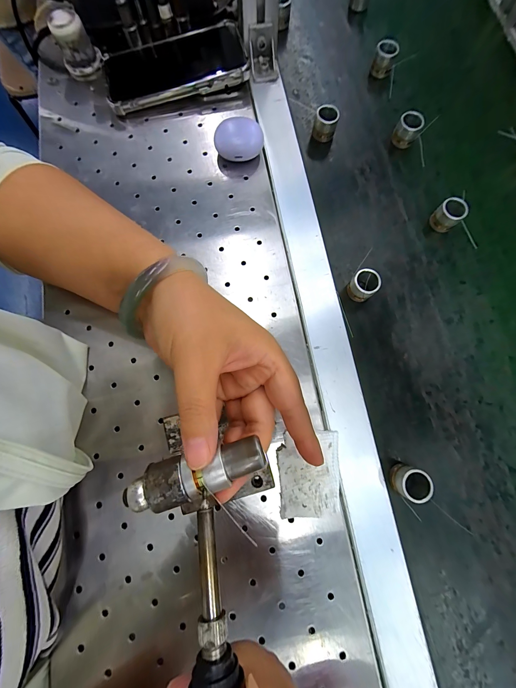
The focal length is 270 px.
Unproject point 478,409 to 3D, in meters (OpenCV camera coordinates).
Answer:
(0.202, 0.060, 0.249)

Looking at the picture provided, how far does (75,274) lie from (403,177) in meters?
0.342

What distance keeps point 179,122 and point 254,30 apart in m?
0.121

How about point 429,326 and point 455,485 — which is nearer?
point 455,485

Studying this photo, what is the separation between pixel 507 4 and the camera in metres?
0.330

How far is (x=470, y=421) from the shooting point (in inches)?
9.70

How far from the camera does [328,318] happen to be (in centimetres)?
26.0

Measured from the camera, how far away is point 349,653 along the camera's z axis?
8.00 inches

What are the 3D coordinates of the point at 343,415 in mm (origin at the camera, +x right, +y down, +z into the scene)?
(76, 64, 240)

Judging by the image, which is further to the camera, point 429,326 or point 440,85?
point 440,85

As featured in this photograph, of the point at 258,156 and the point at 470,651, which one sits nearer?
the point at 470,651

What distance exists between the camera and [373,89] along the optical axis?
33.0 cm

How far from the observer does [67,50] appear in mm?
305

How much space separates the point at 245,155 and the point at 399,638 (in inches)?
17.61

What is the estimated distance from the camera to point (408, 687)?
0.640ft

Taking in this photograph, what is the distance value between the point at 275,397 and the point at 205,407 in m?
0.049

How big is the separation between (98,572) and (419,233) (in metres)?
0.430

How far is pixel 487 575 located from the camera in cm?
21.9

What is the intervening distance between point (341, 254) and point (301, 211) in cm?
6.3

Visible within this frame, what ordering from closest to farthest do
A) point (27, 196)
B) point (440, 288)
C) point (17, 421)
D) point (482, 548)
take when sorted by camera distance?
point (17, 421) < point (27, 196) < point (482, 548) < point (440, 288)

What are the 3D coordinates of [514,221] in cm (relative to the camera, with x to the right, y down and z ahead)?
(28.1, -13.3, 29.7)

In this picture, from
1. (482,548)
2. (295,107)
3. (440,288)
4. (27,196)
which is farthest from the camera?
(295,107)

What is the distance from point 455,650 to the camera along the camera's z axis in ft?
0.682
